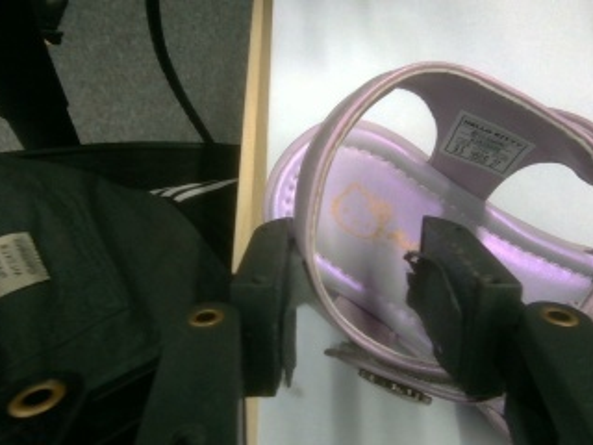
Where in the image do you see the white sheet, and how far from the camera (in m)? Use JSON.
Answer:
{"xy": [482, 38], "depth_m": 0.217}

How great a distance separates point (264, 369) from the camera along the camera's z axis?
0.07 metres

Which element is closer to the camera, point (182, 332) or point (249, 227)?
point (182, 332)

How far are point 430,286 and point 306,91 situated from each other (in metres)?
0.13

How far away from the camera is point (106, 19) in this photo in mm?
1119

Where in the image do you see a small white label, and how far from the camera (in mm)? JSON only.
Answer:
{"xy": [484, 141], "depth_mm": 119}

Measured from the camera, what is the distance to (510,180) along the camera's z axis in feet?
0.58

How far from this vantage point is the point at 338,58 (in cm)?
20.6

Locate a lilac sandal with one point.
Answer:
[482, 232]

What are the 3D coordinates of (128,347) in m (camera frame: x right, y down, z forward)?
(-0.103, 0.077, 0.254)

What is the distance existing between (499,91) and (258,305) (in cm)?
7.8

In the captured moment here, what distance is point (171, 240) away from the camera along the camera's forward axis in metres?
0.29

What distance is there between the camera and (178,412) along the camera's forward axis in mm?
50

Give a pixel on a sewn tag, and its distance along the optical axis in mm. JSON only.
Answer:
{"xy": [10, 264], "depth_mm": 249}

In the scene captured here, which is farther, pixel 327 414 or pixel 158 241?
pixel 158 241

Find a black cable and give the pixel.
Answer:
(171, 78)

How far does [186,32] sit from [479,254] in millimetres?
1205

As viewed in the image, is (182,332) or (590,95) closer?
(182,332)

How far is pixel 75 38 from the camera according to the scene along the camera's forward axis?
108.8 centimetres

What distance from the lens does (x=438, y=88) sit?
10.2 cm

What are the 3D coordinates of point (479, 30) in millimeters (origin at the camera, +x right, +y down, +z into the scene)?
(102, -108, 219)

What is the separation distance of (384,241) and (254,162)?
2.83 inches
